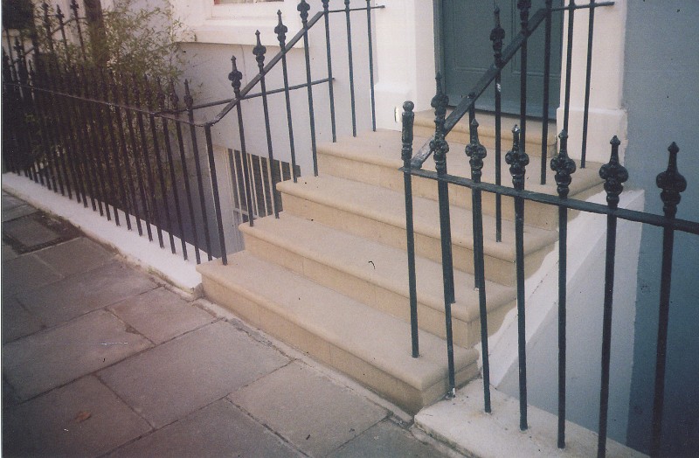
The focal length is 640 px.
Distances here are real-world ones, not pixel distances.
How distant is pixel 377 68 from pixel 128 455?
342 cm

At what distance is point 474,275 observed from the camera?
3414 millimetres

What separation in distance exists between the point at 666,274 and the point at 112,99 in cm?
443

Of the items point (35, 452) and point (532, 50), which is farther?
point (532, 50)

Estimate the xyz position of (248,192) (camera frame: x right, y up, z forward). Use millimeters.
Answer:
(-719, 258, 4523)

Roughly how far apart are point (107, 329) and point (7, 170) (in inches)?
187

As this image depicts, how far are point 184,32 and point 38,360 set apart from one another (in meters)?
4.05

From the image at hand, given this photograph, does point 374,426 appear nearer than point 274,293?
Yes

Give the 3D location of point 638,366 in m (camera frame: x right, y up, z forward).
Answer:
(1.75, -0.83, 3.84)

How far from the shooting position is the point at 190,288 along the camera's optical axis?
4.47m

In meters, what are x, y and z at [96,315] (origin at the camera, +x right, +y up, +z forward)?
(-1.71, -0.59, 4.30)

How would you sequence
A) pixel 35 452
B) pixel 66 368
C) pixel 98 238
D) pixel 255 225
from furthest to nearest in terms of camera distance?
pixel 98 238
pixel 255 225
pixel 66 368
pixel 35 452

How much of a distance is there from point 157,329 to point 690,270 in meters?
3.16

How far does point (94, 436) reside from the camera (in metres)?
3.07

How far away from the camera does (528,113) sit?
14.6 feet

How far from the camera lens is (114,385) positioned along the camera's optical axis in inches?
137

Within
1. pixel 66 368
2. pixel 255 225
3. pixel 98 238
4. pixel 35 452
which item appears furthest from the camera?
pixel 98 238

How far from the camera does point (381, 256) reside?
12.4 feet

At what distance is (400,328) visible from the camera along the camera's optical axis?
3.40 meters

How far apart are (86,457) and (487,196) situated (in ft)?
8.19

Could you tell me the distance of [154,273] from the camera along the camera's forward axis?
4.88m

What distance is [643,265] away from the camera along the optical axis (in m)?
3.64

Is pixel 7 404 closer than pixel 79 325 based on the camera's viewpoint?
Yes
